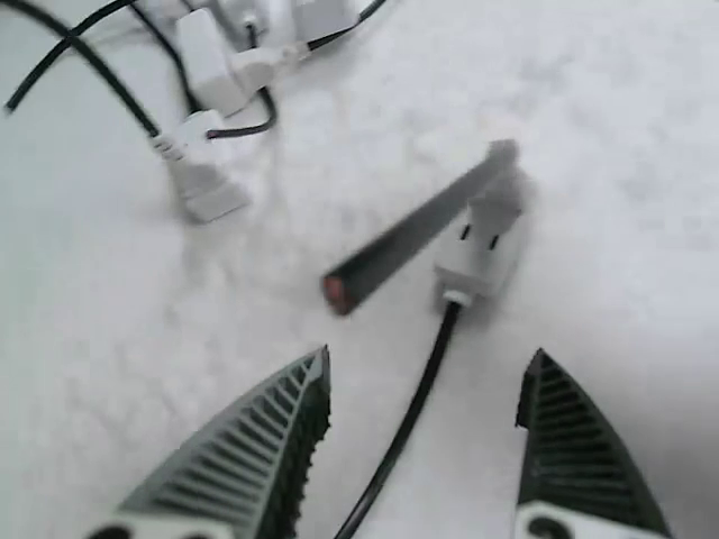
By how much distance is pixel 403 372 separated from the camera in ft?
0.688

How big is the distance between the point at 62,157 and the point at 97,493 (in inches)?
7.45

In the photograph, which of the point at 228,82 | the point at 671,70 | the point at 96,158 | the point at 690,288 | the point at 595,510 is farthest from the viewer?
the point at 96,158

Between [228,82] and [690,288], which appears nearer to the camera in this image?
[690,288]

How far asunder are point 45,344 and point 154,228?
8.0cm

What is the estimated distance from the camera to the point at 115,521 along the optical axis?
0.074 metres

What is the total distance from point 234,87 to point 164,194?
0.068m

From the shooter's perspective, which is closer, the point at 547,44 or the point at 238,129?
the point at 547,44

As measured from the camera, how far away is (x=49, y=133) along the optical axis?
30.8cm

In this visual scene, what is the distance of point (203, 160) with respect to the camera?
0.741 ft

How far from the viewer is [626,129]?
0.217 metres

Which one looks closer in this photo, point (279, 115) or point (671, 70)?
point (671, 70)

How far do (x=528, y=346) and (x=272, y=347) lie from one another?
109 mm

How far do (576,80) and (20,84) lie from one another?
329mm

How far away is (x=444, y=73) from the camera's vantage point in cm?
25.0

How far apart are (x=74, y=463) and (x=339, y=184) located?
179mm

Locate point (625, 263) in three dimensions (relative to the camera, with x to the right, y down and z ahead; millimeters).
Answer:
(104, -2, 201)

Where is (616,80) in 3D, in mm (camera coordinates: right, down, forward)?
(113, -84, 225)

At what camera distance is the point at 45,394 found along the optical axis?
0.821 ft

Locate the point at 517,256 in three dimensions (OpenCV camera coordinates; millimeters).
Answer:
(66, -5, 212)

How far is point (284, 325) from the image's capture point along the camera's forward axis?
230 mm

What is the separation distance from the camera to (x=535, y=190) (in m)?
0.219

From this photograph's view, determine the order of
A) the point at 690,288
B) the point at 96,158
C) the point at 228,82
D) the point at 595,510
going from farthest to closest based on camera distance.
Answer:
the point at 96,158, the point at 228,82, the point at 690,288, the point at 595,510
